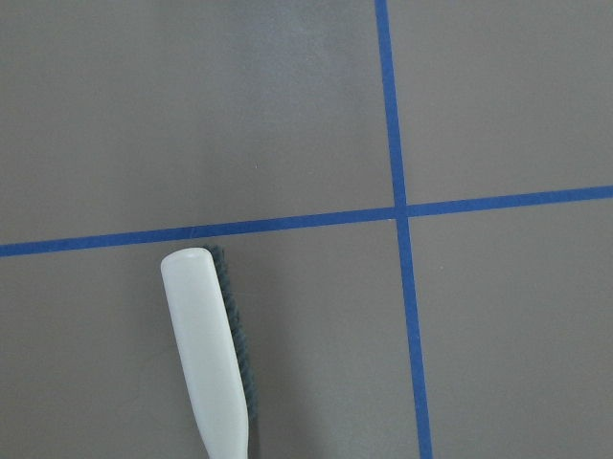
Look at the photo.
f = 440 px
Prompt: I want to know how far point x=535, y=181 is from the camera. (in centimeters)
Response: 35.6 cm

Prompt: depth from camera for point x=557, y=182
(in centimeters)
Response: 35.5 cm

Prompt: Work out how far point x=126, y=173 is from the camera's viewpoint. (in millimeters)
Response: 368 mm

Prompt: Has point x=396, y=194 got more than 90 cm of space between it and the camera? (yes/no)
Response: no

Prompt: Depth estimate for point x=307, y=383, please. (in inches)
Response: 14.1 in

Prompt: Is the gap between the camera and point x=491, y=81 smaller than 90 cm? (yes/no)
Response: yes

